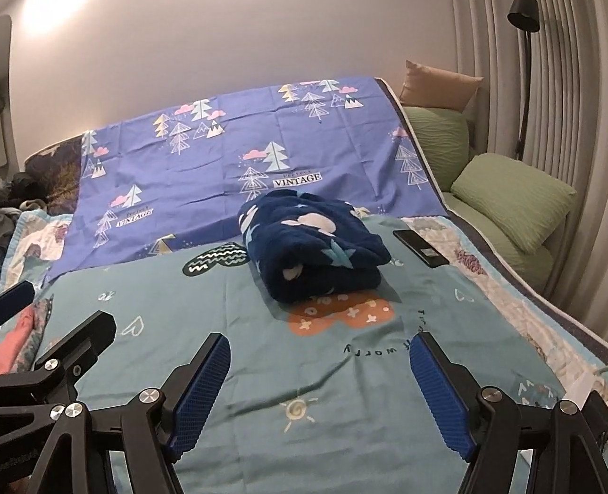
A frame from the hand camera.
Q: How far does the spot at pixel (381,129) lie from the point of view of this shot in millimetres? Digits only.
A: 1125
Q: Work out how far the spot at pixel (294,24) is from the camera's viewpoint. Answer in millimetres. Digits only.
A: 1114
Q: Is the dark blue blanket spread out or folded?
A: Folded into a bundle
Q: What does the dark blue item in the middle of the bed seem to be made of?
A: It seems to be made of soft, fluffy fleece fabric.
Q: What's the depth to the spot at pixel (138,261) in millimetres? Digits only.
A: 609
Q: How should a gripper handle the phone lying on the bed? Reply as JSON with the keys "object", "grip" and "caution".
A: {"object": "phone", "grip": "hold it gently by its two long edges", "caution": "avoid pressing on the screen or dropping it"}
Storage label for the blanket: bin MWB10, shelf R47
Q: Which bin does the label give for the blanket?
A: The label gives bin MWB10 for the blanket.
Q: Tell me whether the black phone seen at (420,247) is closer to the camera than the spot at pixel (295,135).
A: Yes
